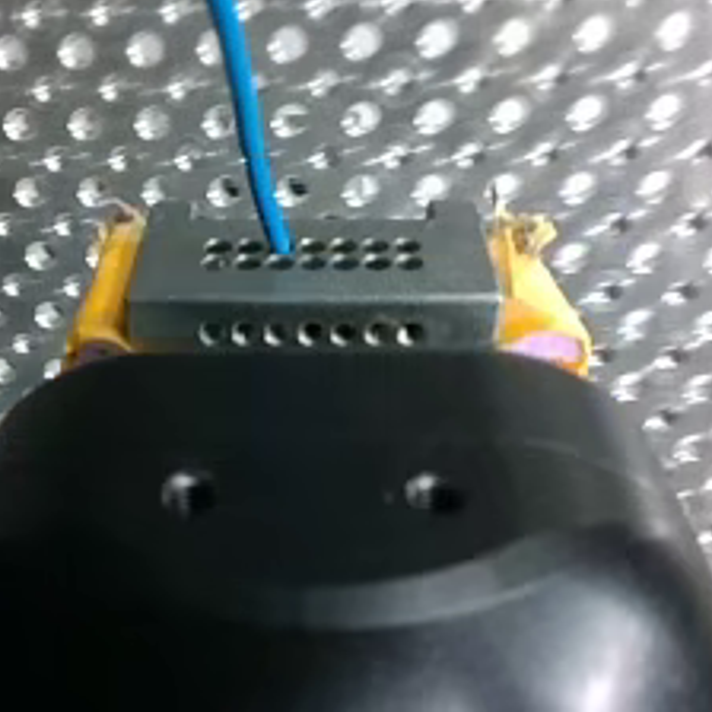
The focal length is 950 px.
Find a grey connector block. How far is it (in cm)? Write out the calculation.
Position in the image: (383, 284)
Endpoints: (135, 276), (494, 276)
Size in the image = 494 − 135 = 359 px
True size ≈ 4.6 cm
Distance = focal length × true size ÷ size in the image = 950 × 4.6 ÷ 359 = 12.2 cm
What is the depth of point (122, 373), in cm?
9.1
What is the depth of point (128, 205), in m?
0.284
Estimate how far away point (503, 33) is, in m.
0.250
